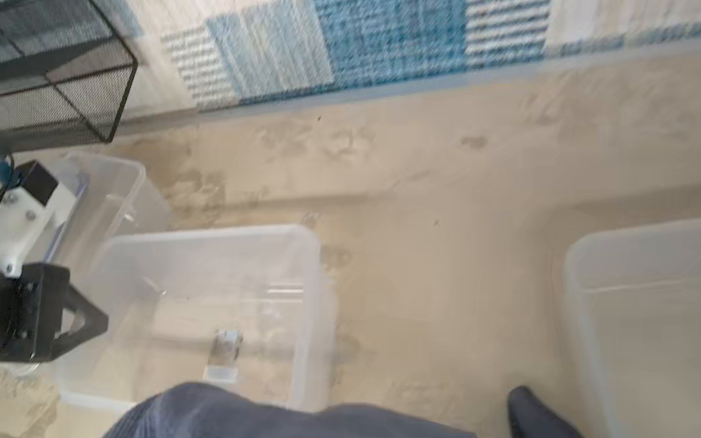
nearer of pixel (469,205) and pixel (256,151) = pixel (469,205)
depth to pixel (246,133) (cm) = 59.6
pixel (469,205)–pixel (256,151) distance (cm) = 26.2
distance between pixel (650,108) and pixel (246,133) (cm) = 40.8
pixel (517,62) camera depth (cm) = 56.8
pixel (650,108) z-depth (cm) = 48.3
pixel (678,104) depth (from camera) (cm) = 48.0
